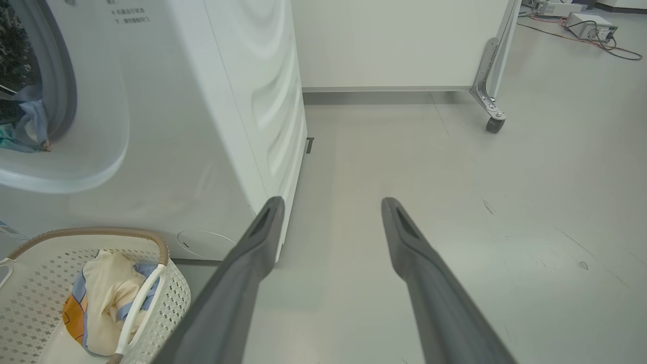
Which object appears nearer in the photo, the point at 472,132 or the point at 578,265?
the point at 578,265

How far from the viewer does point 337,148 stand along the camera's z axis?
74.0cm

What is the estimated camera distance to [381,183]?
0.627 metres

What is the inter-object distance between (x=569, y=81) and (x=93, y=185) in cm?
154.4

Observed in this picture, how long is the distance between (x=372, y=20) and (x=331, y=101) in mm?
315

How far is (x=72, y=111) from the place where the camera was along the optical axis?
265 mm

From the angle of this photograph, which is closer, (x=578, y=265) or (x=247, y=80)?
(x=247, y=80)

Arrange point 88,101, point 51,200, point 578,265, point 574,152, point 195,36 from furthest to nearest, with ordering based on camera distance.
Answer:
point 574,152 > point 578,265 > point 51,200 > point 88,101 > point 195,36

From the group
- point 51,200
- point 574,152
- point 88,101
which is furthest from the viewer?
point 574,152

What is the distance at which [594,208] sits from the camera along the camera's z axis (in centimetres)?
53.1

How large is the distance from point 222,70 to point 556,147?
0.889 meters

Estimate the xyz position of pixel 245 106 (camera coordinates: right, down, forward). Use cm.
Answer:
(-9.5, -9.2, 31.1)

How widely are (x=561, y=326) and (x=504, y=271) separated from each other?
110mm

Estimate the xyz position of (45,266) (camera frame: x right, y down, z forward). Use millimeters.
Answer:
(-475, 150, 400)

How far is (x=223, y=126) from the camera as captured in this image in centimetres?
25.7

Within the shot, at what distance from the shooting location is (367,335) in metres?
0.390

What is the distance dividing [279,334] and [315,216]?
24.3cm

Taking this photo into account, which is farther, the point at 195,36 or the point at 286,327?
the point at 286,327

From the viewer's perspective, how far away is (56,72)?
9.06 inches

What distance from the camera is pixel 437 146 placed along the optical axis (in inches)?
28.35

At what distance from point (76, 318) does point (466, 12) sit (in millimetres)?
1102

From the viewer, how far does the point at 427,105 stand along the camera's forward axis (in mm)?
891

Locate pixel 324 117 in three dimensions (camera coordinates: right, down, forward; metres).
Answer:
(0.010, -0.221, 0.874)
